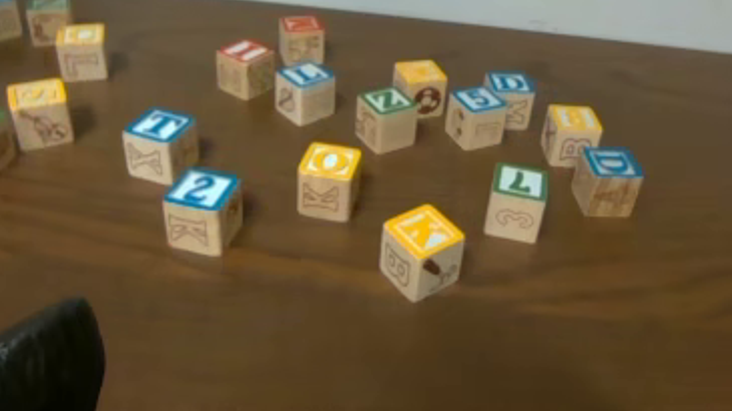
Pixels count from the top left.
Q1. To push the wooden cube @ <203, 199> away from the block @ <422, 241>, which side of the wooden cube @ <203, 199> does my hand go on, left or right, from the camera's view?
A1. Right.

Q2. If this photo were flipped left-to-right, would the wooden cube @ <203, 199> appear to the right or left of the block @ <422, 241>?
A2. Right.

